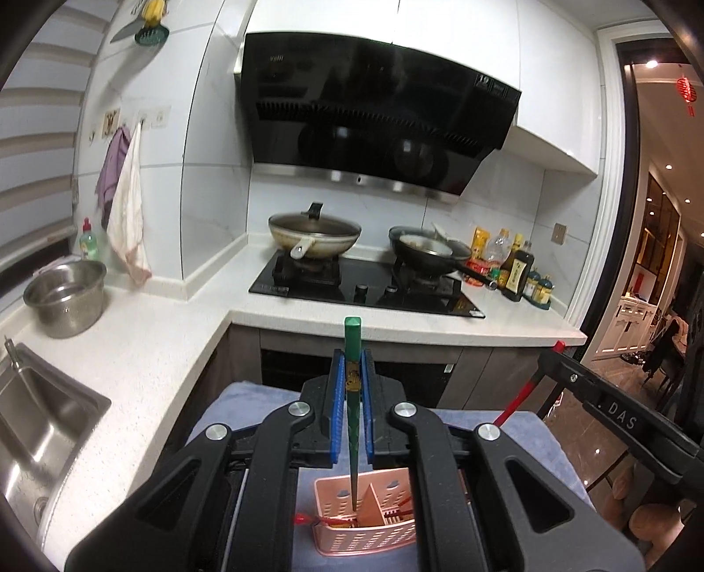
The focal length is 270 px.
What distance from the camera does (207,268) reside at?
750 mm

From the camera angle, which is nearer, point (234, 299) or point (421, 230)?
point (234, 299)

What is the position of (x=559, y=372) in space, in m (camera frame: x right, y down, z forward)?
(0.145, 0.061, 0.141)

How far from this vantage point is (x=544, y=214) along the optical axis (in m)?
1.14

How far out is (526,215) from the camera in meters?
1.21

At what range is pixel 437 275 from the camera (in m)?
0.96

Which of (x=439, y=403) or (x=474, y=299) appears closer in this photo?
(x=439, y=403)

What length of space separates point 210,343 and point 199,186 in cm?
42.9

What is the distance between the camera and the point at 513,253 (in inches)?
41.96

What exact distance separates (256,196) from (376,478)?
1.16 m

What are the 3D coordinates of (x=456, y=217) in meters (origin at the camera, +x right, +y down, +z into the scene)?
(0.499, -0.324, 1.199)

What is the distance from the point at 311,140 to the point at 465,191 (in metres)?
0.74

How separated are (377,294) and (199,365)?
584 millimetres

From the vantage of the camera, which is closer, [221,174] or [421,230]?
[221,174]

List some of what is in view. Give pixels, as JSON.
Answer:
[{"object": "green chopstick", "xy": [352, 391]}, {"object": "pink basket", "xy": [364, 534]}]

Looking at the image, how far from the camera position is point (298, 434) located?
2.70 inches

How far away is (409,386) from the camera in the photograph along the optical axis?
0.81m

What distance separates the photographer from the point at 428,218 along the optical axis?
1.20 meters
